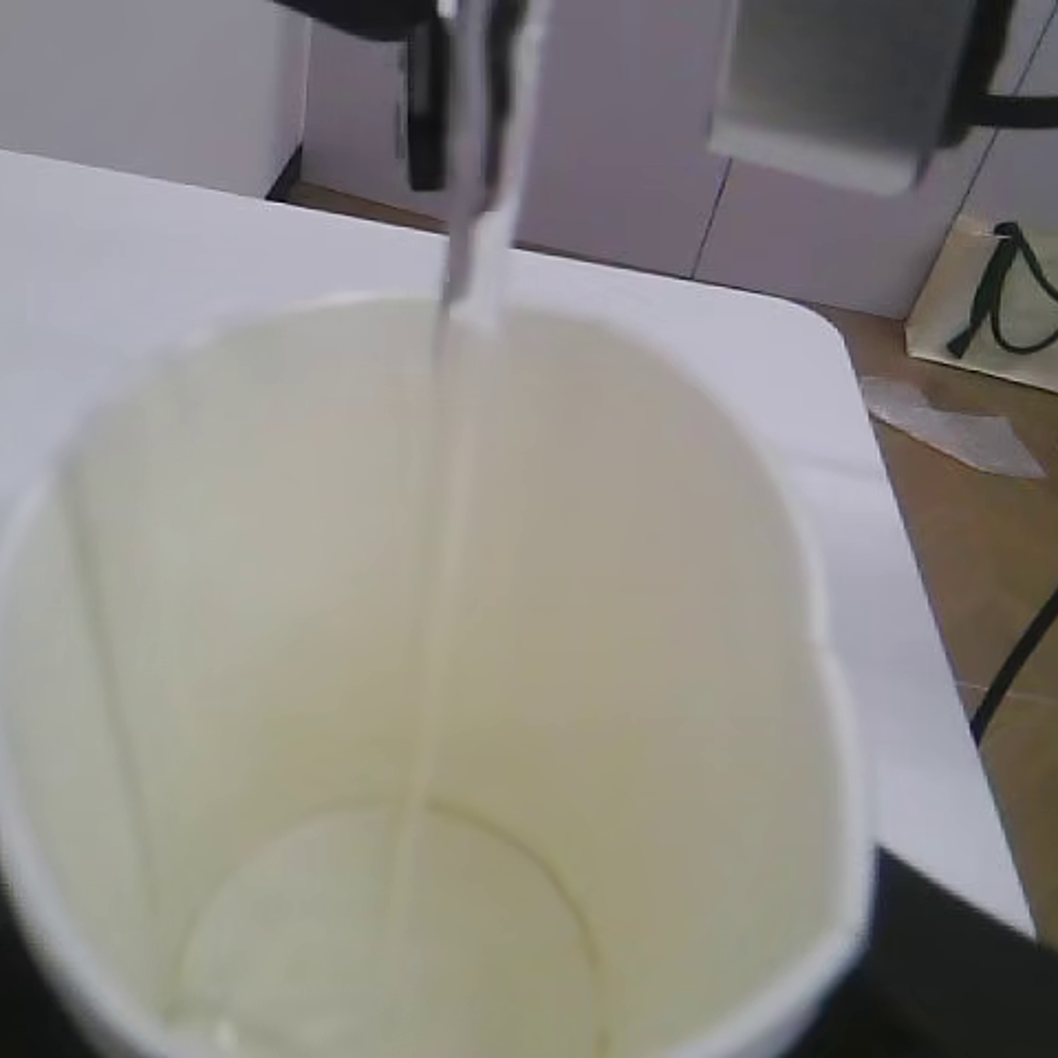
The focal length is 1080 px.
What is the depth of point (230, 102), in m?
1.584
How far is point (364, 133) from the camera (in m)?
2.072
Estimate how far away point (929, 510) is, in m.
1.666
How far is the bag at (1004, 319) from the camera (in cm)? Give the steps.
Physical size ≈ 24.9 cm
Edge pixels: (991, 374), (1025, 237)
Size in the image = √((1025 − 991)² + (374 − 237)²) = 141 px
Depth = focal length × physical size / size in the image = 1080 × 24.9 / 141 = 190.7 cm
